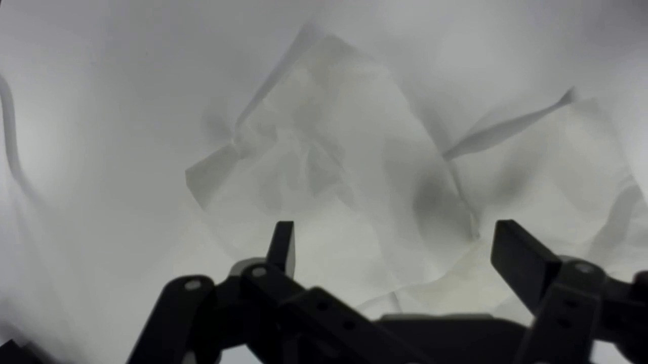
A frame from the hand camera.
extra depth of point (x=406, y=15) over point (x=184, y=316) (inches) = 3
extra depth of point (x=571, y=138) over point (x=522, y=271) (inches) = 1
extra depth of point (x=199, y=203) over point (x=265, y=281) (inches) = 4
